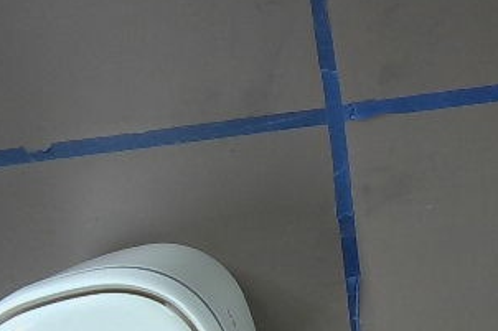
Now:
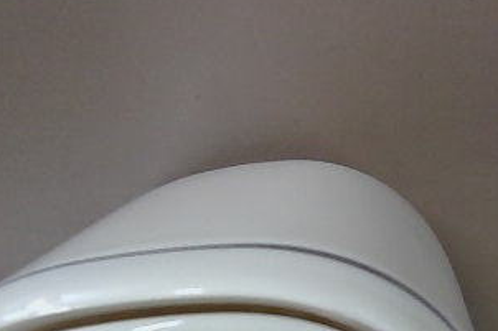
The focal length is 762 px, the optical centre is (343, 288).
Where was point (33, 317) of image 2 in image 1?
[17, 307]
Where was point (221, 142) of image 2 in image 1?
[112, 241]
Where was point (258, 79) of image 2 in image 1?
[127, 205]
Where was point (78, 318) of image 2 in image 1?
[35, 305]
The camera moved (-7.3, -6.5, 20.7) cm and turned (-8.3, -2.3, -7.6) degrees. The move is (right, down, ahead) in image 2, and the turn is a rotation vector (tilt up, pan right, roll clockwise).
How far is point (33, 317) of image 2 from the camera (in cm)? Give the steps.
In image 1: (17, 307)
Lens distortion: small
With the camera's turn undone = (17, 307) rotated by (8.3, 2.3, 7.6) degrees = (57, 156)
Parallax in y = 156 − 317 = -161 px
Pixels from centre = 156 − 288 = -132 px
Depth = (focal length × move down − pixels from centre × move ahead) / parallax = (762 × (-6.5) − (-132) × 20.7) / (-161) = (-4953 − (-2732.4)) / (-161) = -2220.6 / (-161) = 13.8 cm
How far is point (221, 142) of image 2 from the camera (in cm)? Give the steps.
In image 1: (112, 241)
Lens distortion: small
With the camera's turn undone = (112, 241) rotated by (8.3, 2.3, 7.6) degrees = (156, 101)
Parallax in x = 156 − 221 = -65 px
Pixels from centre = 156 − 343 = -187 px
Depth = (focal length × move right − pixels from centre × move ahead) / parallax = (762 × (-7.3) − (-187) × 20.7) / (-65) = (-5562.6 − (-3870.9)) / (-65) = -1691.7 / (-65) = 26.0 cm
